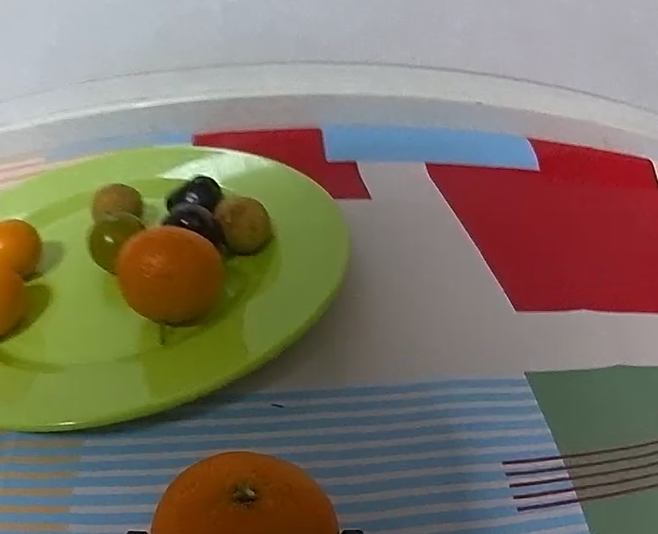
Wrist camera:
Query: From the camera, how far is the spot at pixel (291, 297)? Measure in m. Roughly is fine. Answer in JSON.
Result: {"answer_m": 0.20}
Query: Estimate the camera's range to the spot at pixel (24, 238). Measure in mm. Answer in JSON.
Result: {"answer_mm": 221}
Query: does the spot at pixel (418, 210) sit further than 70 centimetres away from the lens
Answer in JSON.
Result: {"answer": false}
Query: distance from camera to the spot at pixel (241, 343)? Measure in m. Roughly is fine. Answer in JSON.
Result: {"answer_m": 0.18}
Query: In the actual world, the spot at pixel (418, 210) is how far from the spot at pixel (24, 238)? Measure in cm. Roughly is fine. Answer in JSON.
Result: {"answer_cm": 21}
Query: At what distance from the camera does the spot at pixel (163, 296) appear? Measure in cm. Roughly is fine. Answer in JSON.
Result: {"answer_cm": 19}
